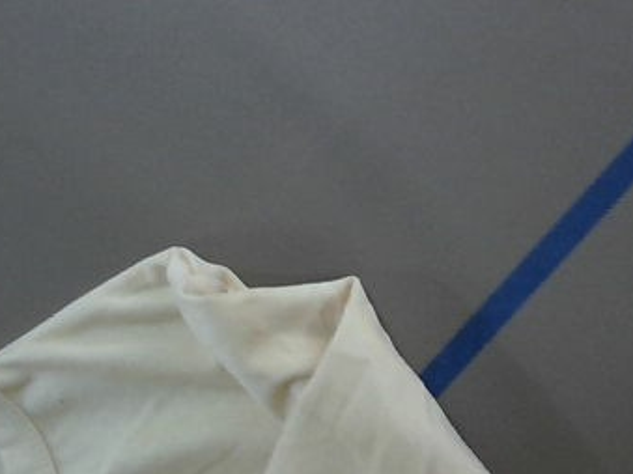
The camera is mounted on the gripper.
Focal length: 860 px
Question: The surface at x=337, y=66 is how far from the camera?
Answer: The depth is 29.6 cm.

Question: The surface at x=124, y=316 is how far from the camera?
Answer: The depth is 30.0 cm.

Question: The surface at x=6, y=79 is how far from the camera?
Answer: The depth is 31.2 cm.

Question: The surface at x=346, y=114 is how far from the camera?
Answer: The depth is 29.7 cm.

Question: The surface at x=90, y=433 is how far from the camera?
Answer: The depth is 31.0 cm.

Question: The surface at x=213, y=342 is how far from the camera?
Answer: The depth is 28.6 cm.

